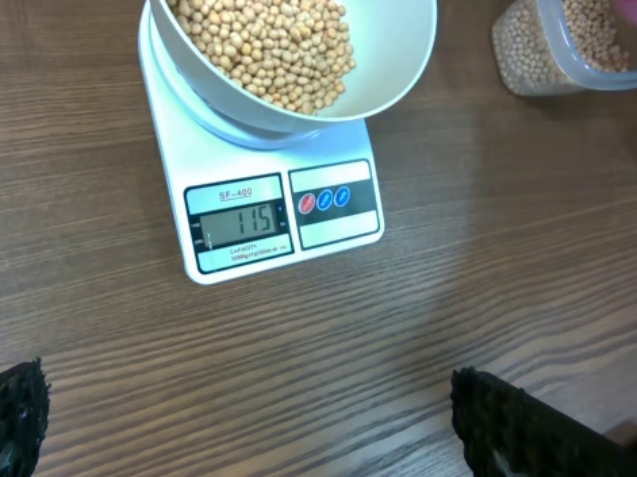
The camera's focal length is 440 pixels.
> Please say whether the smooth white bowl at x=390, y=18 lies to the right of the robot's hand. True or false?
true
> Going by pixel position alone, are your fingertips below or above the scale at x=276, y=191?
below
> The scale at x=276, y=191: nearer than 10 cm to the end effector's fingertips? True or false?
false
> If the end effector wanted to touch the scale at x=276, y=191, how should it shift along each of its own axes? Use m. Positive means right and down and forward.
(0.010, 0.031, 0.206)
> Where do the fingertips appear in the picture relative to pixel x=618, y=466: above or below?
above
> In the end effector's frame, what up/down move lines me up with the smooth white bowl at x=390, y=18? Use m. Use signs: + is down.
-0.074
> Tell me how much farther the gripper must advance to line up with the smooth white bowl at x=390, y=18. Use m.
0.239
